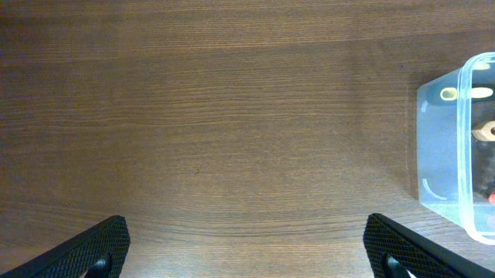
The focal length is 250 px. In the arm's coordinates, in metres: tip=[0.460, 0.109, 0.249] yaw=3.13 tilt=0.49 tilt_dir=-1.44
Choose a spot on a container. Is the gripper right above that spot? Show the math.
Container: pixel (456, 97)
Going straight down, the gripper lands at: (261, 168)
Gap right in the picture ≈ 0.195 m
Gap up in the picture ≈ 0.081 m
Picture right, in the arm's axes = (cos(yaw), sin(yaw)) = (cos(3.13), sin(3.13)) = (-1.000, 0.012)
Picture up, in the arm's axes = (-sin(yaw), cos(yaw)) = (-0.012, -1.000)
Move = gap right · picture right + gap up · picture up = 0.195 · (-1.000, 0.012) + 0.081 · (-0.012, -1.000) = (-0.196, -0.079) m
Target = tip + move = (0.460, 0.109) + (-0.196, -0.079) = (0.264, 0.030) m
Length of the move = √((-0.196)² + (-0.079)²) = 0.211 m
Lined up (within 0.02 m)? 0.211 ≥ 0.02, so no
